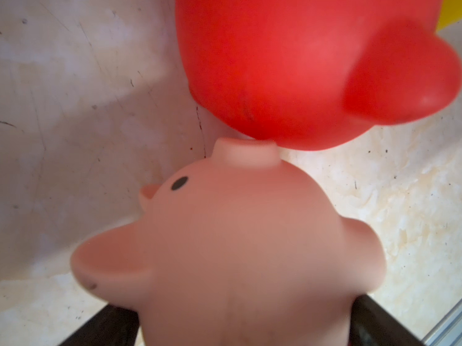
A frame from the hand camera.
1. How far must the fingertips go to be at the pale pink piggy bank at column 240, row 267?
3.9 cm in a straight line.
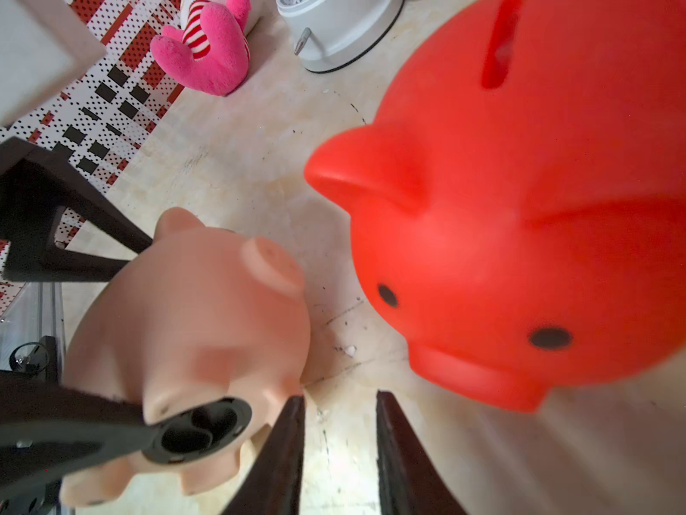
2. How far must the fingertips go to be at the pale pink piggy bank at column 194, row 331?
6.0 cm in a straight line.
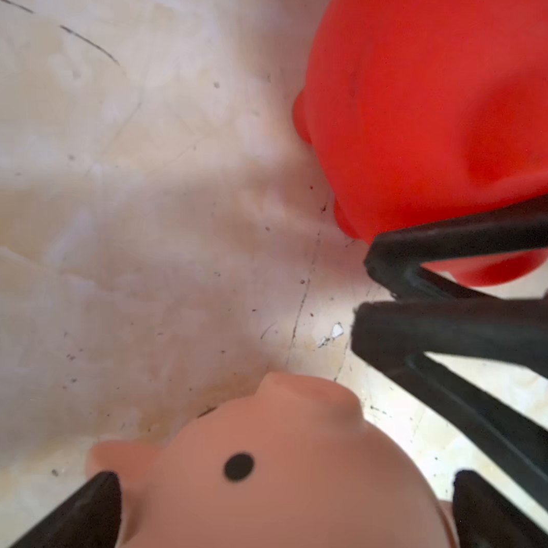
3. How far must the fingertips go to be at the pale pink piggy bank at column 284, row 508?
2.2 cm in a straight line.
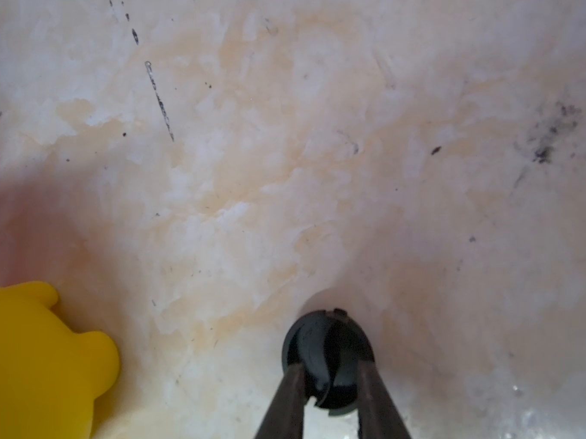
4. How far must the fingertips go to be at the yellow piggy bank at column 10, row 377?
10.9 cm in a straight line.
